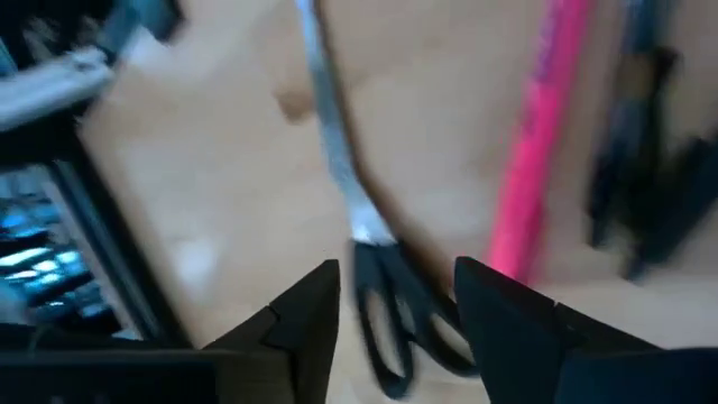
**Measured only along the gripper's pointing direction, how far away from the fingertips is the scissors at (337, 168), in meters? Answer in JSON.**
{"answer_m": 0.049}

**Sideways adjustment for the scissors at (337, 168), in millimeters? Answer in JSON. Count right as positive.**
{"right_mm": -20}

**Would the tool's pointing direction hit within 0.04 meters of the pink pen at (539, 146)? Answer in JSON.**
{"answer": false}

